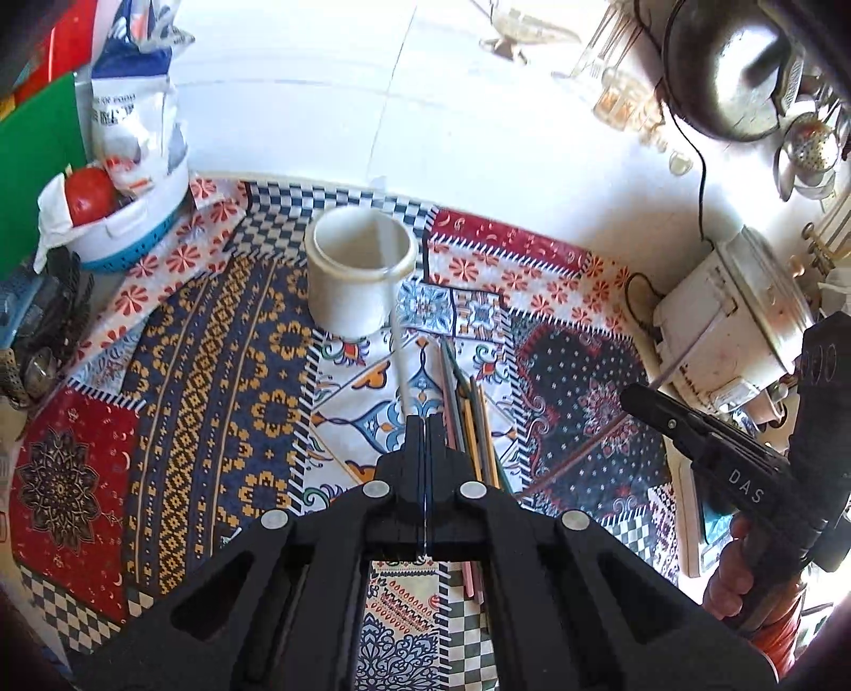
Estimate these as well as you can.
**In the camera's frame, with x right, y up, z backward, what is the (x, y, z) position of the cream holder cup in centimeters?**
[-6.0, 3.0, -25.4]

